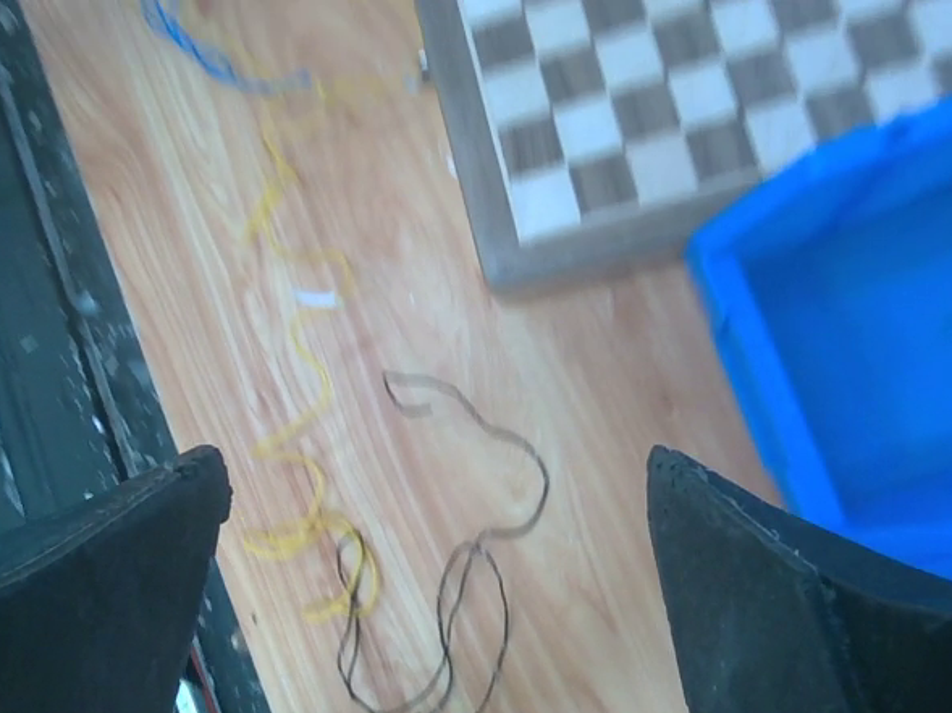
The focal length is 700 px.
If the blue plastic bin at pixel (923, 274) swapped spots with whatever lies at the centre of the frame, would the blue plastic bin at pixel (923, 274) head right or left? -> left
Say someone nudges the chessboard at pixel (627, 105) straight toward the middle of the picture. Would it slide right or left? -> left
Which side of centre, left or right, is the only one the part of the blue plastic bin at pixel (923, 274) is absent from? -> left
